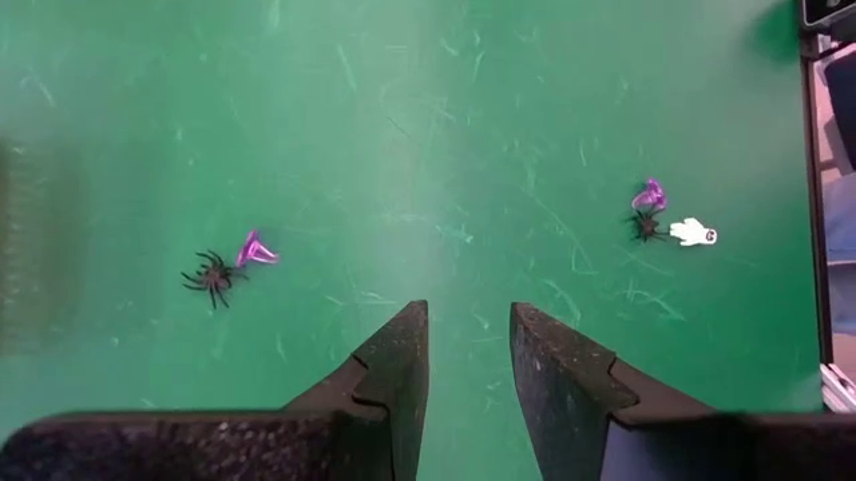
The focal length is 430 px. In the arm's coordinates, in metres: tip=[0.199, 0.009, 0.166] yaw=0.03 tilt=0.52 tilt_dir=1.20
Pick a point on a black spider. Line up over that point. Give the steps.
Black spider: at (209, 278)
Going straight down, the gripper lands at: (390, 308)
Gap right in the image ≈ -0.108 m
Gap up in the image ≈ 0.018 m
Image right, in the arm's axes = (cos(yaw), sin(yaw)) = (cos(0.03), sin(0.03)) = (1.000, 0.030)
Image up, in the arm's axes = (-sin(yaw), cos(yaw)) = (-0.030, 1.000)
Move = gap right × image right + gap up × image up = -0.108 × (1.000, 0.030) + 0.018 × (-0.030, 1.000) = (-0.109, 0.015) m
New position = tip + move = (0.199, 0.009) + (-0.109, 0.015) = (0.090, 0.024) m
Distance to move = √((-0.109)² + 0.015²) = 0.110 m
Lined up already (within 0.02 m)? 0.110 ≥ 0.02, so no
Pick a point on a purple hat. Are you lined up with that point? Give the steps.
Purple hat: at (254, 250)
Going straight down, the gripper lands at: (390, 308)
Gap right in the image ≈ -0.083 m
Gap up in the image ≈ 0.035 m
Image right, in the arm's axes = (cos(yaw), sin(yaw)) = (cos(0.03), sin(0.03)) = (1.000, 0.030)
Image up, in the arm's axes = (-sin(yaw), cos(yaw)) = (-0.030, 1.000)
Move = gap right × image right + gap up × image up = -0.083 × (1.000, 0.030) + 0.035 × (-0.030, 1.000) = (-0.084, 0.033) m
New position = tip + move = (0.199, 0.009) + (-0.084, 0.033) = (0.115, 0.042) m
Distance to move = √((-0.084)² + 0.033²) = 0.090 m
Lined up (within 0.02 m)? 0.090 ≥ 0.02, so no
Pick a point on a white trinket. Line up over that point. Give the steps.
White trinket: at (693, 233)
Going straight down, the gripper lands at: (390, 308)
Gap right in the image ≈ 0.230 m
Gap up in the image ≈ 0.054 m
Image right, in the arm's axes = (cos(yaw), sin(yaw)) = (cos(0.03), sin(0.03)) = (1.000, 0.030)
Image up, in the arm's axes = (-sin(yaw), cos(yaw)) = (-0.030, 1.000)
Move = gap right × image right + gap up × image up = 0.230 × (1.000, 0.030) + 0.054 × (-0.030, 1.000) = (0.228, 0.061) m
New position = tip + move = (0.199, 0.009) + (0.228, 0.061) = (0.427, 0.070) m
Distance to move = √(0.228² + 0.061²) = 0.236 m
Lined up already (within 0.02 m)? 0.236 ≥ 0.02, so no
